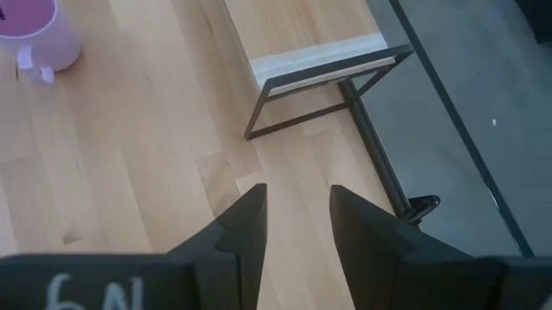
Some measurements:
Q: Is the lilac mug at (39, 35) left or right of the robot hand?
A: Easy: left.
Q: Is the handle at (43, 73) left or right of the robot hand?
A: Easy: left.
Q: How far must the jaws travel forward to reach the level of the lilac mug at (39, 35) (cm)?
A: 26.3 cm in the pointing direction.
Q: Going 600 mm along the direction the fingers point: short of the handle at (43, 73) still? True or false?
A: false
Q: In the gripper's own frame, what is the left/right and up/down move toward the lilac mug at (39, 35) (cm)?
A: Shift 29.4 cm left and 7.3 cm up.
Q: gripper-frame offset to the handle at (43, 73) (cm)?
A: Shift 32.6 cm left, 2.7 cm up and 29.3 cm forward.
